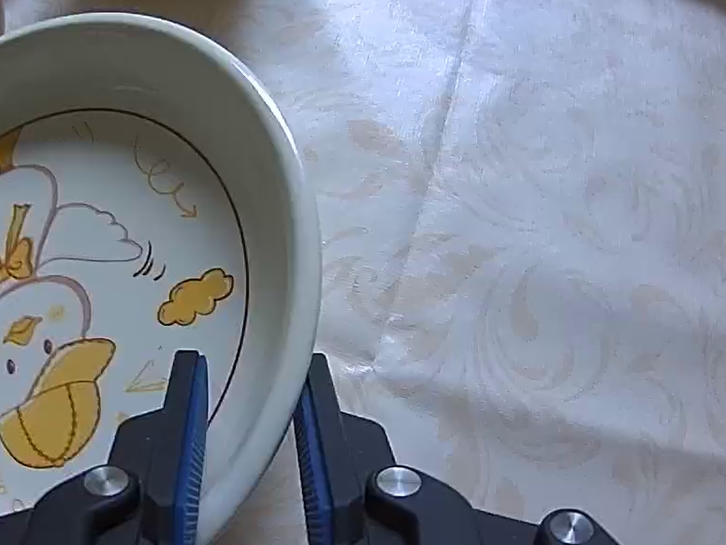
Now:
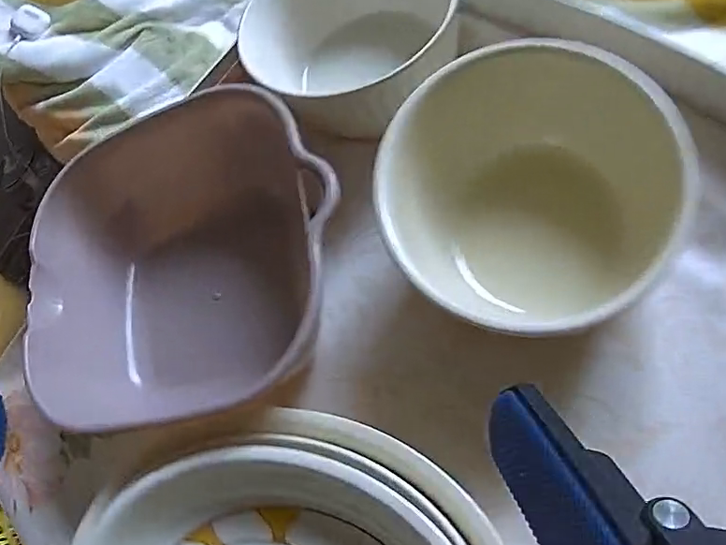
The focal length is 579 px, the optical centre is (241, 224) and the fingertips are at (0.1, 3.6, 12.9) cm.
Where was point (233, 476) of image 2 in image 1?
out of view
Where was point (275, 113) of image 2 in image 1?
out of view
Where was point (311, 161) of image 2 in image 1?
out of view
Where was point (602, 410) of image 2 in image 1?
[274, 11]
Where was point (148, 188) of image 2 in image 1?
out of view
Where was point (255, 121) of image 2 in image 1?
out of view
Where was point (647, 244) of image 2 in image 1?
out of view
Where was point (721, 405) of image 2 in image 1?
out of view
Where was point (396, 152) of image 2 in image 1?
out of view
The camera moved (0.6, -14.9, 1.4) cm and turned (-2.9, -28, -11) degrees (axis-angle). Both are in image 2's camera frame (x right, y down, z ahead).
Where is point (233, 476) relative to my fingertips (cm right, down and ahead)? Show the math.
Same point in image 1: out of view, so can't triangulate
Depth by eye ≈ 19.2 cm
Right of the camera ≈ -0.3 cm
Down from the camera ≈ 8.9 cm
Offset = (right, down, depth) - fingertips = (-0.3, 8.9, 19.2) - (0.1, 3.6, 12.9) = (-0.4, 5.3, 6.3) cm
Between the fingers? no
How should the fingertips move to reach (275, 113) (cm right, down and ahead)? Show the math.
Same point in image 1: out of view, so can't triangulate
Depth by eye ≈ 22.9 cm
Right of the camera = (x - centre x) · depth / focal length = (275 - 241) · 22.9 / 579 = 1.3 cm
Down from the camera = (y - centre y) · depth / focal length = (113 - 224) · 22.9 / 579 = -4.4 cm
Offset = (right, down, depth) - fingertips = (1.3, -4.4, 22.9) - (0.1, 3.6, 12.9) = (1.2, -8.0, 10.0) cm
Between the fingers? no
